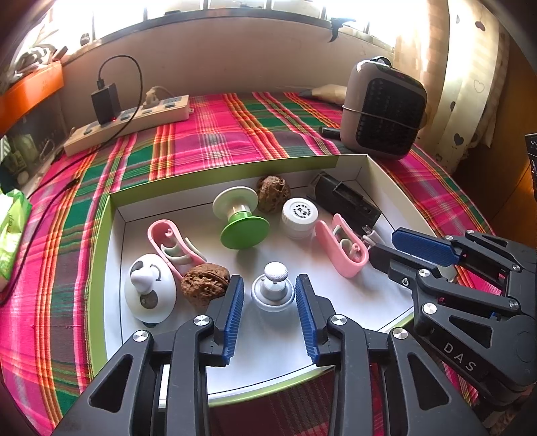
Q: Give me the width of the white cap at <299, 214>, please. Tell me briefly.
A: I'd estimate 24mm.
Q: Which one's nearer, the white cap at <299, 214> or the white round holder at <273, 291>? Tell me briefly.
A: I'd say the white round holder.
